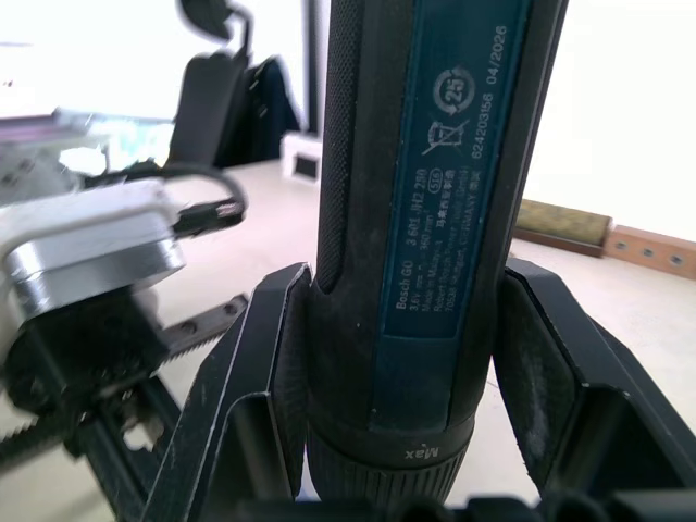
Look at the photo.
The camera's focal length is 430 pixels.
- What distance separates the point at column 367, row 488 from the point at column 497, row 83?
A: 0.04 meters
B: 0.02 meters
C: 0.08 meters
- C: 0.08 meters
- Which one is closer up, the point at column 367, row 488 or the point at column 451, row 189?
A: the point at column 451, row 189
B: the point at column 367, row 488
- A: the point at column 451, row 189
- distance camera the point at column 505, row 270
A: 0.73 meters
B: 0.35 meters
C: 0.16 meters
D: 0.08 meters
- D: 0.08 meters
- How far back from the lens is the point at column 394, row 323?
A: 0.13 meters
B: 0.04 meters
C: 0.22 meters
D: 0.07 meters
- D: 0.07 meters
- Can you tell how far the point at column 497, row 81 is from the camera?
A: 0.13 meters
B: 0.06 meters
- B: 0.06 meters
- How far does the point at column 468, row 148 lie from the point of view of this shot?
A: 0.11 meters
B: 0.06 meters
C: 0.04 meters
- B: 0.06 meters
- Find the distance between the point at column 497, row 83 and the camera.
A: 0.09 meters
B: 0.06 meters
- B: 0.06 meters
